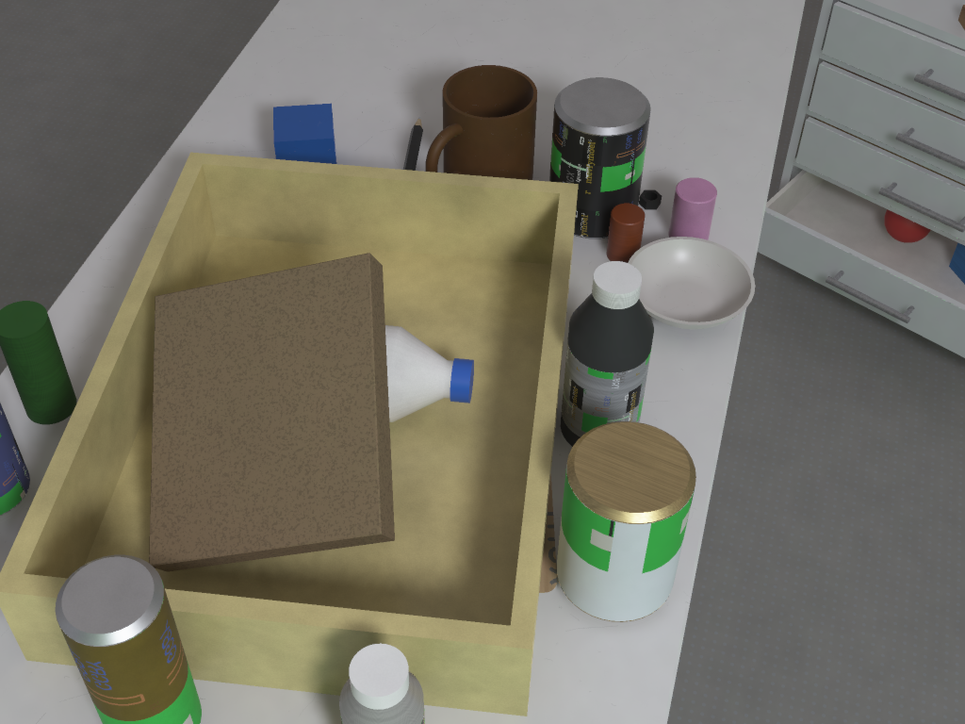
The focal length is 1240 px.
<question>Report the depth value at the box located at (x=270, y=417).</question>
<answer>Approximately 30.3 inches.</answer>
<question>What's the camera's distance to the nut located at (x=650, y=200)?</question>
<answer>Approximately 40.6 inches.</answer>
<question>How far back from the lens is the can located at (x=127, y=643)?</question>
<answer>Approximately 23.9 inches.</answer>
<question>How far away from the viewer does the surface at (x=227, y=642) sit?</question>
<answer>Approximately 27.5 inches.</answer>
<question>What distance is the mug located at (x=483, y=136) from the camera at?</question>
<answer>Approximately 39.0 inches.</answer>
<question>How much is the distance from the box located at (x=270, y=417) to the nut located at (x=650, y=200)?</question>
<answer>Approximately 16.3 inches.</answer>
<question>Which one is farther, camera-wise: the surface at (x=858, y=77) or the surface at (x=521, y=270)?</question>
<answer>The surface at (x=858, y=77).</answer>
<question>is the surface at (x=212, y=217) closer than 20 inches to the camera</question>
<answer>No.</answer>
